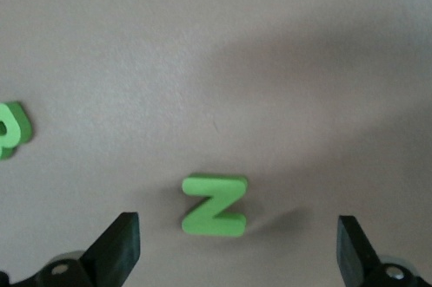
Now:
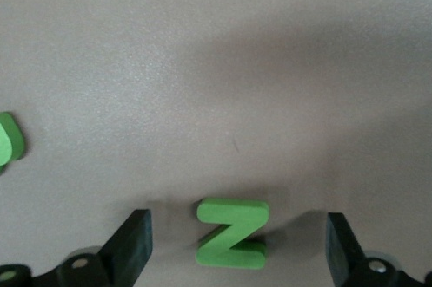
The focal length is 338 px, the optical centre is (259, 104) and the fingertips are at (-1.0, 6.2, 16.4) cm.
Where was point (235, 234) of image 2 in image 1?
[216, 205]
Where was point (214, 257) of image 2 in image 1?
[198, 225]
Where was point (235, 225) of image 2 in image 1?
[215, 197]
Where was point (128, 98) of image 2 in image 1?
[120, 87]
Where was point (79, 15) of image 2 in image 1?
[76, 14]
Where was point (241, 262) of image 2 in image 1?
[222, 230]
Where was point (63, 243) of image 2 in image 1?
[67, 217]
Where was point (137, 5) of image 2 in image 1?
[127, 4]
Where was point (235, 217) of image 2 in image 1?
[215, 189]
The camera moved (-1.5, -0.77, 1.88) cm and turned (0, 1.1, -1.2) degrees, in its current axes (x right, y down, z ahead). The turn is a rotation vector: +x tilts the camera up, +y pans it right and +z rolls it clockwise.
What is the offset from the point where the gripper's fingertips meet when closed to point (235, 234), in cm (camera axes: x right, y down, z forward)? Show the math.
In image 1: (216, 205)
Lens distortion: small
Without the rotation = (216, 205) rotated by (0, -1.1, 1.2) degrees = (207, 204)
Parallax in y = 204 − 234 = -30 px
Pixels from centre = 204 − 104 = 100 px
Depth = (focal length × move down − pixels from centre × move ahead) / parallax = (338 × (-0.77) − 100 × 1.88) / (-30) = (-260.26 − 188) / (-30) = -448.26 / (-30) = 14.9 cm
Right of the camera = (x − centre x) × depth / focal length = (235 − 259) × 14.9 / 338 = -1.1 cm
Down from the camera = (y − centre y) × depth / focal length = (234 − 104) × 14.9 / 338 = 5.7 cm
Offset = (right, down, depth) − fingertips = (-1.1, 5.7, 14.9) − (-1.0, 6.2, 16.4) = (-0.1, -0.5, -1.5) cm
If I closed now, would that point be between the fingertips? yes
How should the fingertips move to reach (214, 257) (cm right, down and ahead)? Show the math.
In image 1: (198, 225)
Lens distortion: small
Without the rotation = (198, 225) rotated by (0, -1.1, 1.2) degrees = (189, 224)
Parallax in y = 224 − 257 = -33 px
Pixels from centre = 224 − 104 = 120 px
Depth = (focal length × move down − pixels from centre × move ahead) / parallax = (338 × (-0.77) − 120 × 1.88) / (-33) = (-260.26 − 225.6) / (-33) = -485.86 / (-33) = 14.7 cm
Right of the camera = (x − centre x) × depth / focal length = (214 − 259) × 14.7 / 338 = -2.0 cm
Down from the camera = (y − centre y) × depth / focal length = (257 − 104) × 14.7 / 338 = 6.7 cm
Offset = (right, down, depth) − fingertips = (-2.0, 6.7, 14.7) − (-1.0, 6.2, 16.4) = (-1.0, 0.5, -1.7) cm
If I closed now, would that point be between the fingertips? yes
